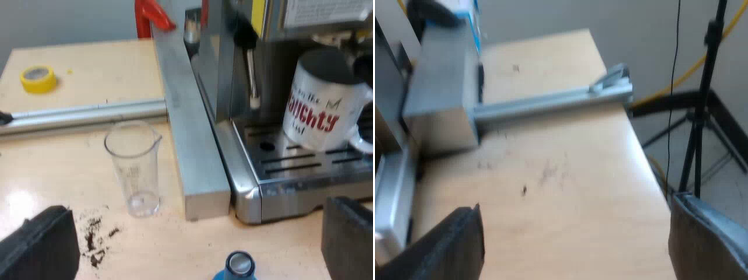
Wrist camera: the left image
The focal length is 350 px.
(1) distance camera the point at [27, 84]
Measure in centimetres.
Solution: 59.6 cm
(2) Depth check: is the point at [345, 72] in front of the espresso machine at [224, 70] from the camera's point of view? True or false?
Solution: True
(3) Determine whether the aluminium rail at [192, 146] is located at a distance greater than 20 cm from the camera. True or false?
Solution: True
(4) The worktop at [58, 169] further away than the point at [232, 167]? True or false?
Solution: True
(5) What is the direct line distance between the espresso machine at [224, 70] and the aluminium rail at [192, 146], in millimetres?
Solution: 99 mm
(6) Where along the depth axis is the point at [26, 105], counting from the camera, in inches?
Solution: 22.8 in
